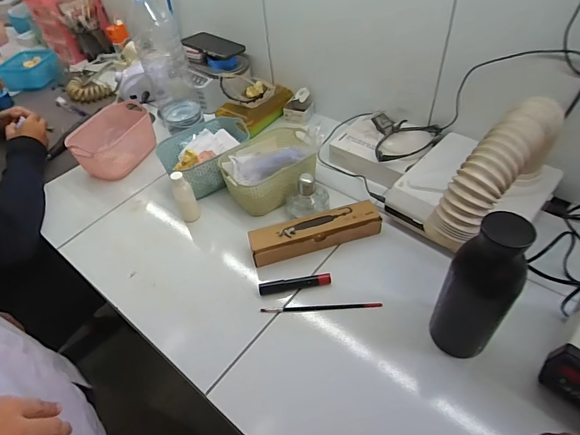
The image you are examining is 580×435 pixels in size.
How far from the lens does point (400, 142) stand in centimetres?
68.9

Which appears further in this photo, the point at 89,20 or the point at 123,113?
the point at 89,20

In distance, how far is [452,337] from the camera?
1.464ft

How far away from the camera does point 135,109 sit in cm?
86.6

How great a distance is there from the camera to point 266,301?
55.6 centimetres

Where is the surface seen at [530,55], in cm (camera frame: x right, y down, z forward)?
(33.2, -22.3, 51.9)

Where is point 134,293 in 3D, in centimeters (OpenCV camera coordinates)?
(-24.4, 12.0, 59.1)

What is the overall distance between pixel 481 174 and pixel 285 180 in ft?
1.020

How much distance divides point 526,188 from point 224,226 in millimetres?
497

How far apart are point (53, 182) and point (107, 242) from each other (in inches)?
10.06

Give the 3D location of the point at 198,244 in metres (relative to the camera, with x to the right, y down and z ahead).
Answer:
(-0.158, 0.046, 0.649)

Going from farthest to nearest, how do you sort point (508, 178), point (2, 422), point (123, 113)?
point (123, 113), point (508, 178), point (2, 422)

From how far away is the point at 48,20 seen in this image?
3.705 ft

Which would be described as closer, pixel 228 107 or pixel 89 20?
pixel 228 107

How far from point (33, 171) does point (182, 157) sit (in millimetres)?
333

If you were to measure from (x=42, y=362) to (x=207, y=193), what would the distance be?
14.28 inches

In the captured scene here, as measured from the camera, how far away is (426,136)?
0.688 metres

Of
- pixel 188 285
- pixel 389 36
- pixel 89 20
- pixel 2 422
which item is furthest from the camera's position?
pixel 89 20

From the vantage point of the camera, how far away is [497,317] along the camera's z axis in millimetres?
406

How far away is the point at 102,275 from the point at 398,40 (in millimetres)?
650

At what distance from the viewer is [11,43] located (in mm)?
1334

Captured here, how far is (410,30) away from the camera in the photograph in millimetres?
642
